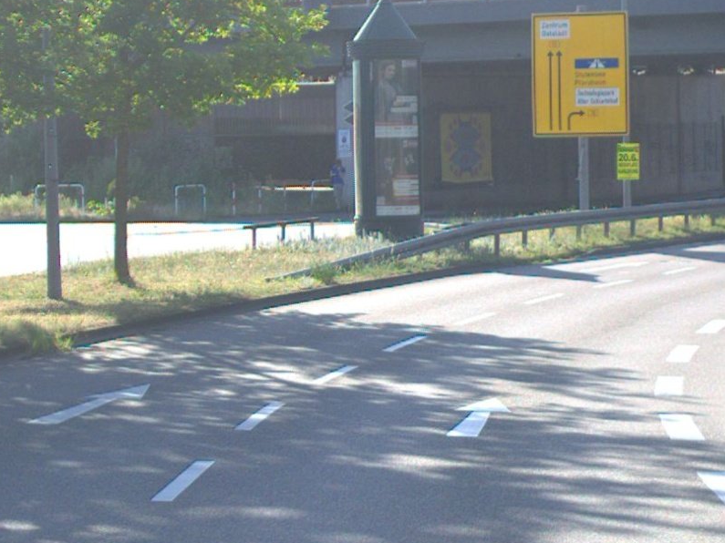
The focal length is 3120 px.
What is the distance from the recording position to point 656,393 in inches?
1136

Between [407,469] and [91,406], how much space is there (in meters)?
5.62

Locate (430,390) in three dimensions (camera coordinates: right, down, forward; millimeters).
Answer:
(627, 1086, 28605)

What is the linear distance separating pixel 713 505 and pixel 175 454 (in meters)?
4.33

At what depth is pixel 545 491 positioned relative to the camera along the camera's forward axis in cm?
1873

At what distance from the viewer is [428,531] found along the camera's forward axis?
634 inches

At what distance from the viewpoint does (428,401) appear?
88.8 feet

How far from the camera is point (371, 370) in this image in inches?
1230

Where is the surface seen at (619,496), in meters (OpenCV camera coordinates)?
(1.52, 1.32, 18.43)

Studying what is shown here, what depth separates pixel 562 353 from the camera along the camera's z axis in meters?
35.1

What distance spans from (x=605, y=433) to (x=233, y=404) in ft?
11.3

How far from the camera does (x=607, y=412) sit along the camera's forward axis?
26.1 metres

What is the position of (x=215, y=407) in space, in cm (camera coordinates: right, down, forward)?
(-119, 110, 2536)

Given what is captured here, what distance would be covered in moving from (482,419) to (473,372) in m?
6.84

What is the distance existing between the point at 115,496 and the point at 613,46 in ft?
195

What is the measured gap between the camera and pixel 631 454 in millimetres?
21607

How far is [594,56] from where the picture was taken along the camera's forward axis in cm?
7644
